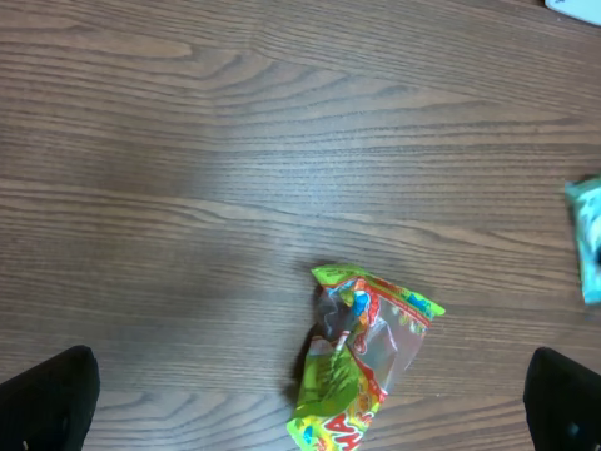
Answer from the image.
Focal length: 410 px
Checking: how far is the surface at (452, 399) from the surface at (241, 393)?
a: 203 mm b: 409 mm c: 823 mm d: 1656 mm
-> a
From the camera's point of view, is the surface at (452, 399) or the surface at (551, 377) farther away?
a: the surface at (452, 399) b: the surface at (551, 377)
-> a
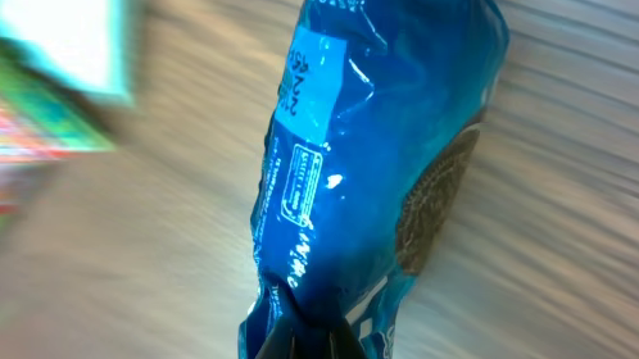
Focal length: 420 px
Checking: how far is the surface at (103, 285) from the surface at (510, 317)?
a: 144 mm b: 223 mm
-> b
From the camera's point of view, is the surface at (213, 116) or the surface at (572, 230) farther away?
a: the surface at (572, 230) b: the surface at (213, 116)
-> b
